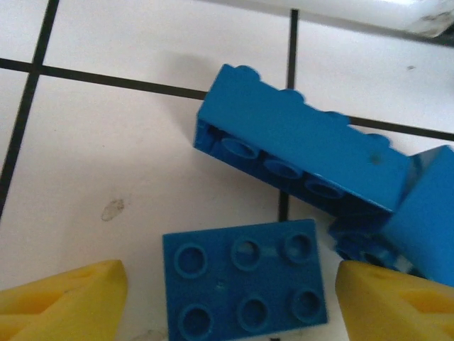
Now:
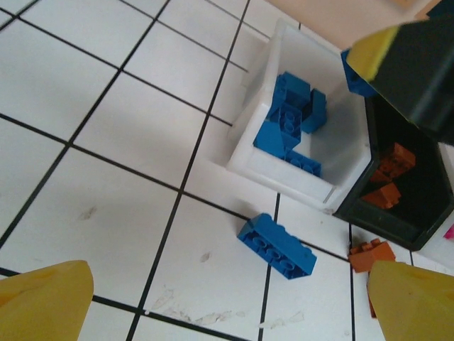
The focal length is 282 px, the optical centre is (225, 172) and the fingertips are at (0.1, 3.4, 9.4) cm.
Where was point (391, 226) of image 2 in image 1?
out of view
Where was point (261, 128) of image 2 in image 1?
out of view
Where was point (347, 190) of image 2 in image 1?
out of view
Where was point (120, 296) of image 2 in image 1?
out of view
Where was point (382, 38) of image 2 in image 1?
out of view
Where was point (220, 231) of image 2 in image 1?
[148, 141]
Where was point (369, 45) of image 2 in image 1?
out of view
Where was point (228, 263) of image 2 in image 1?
[175, 210]
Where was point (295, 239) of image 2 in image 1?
[337, 118]
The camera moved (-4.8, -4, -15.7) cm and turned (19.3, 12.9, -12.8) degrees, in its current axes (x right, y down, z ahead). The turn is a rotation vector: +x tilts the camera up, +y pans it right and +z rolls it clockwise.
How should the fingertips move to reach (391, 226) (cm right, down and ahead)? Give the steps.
Match in image 1: out of view, so can't triangulate
Estimated depth ≈ 29.6 cm
Right of the camera ≈ 17.7 cm
Down from the camera ≈ 5.8 cm
From the fingertips = (right, down, depth) − fingertips = (17.7, 5.8, 29.6) − (0.1, 3.4, 9.4) = (17.6, 2.4, 20.2) cm
Between the fingers? no
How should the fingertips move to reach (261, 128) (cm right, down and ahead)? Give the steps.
Match in image 1: out of view, so can't triangulate
Estimated depth ≈ 28.2 cm
Right of the camera = (x − centre x) × depth ÷ focal length = (261 − 225) × 28.2 ÷ 282 = 3.6 cm
Down from the camera = (y − centre y) × depth ÷ focal length = (128 − 172) × 28.2 ÷ 282 = -4.4 cm
From the fingertips = (right, down, depth) − fingertips = (3.6, -4.4, 28.2) − (0.1, 3.4, 9.4) = (3.5, -7.8, 18.8) cm
Between the fingers? no
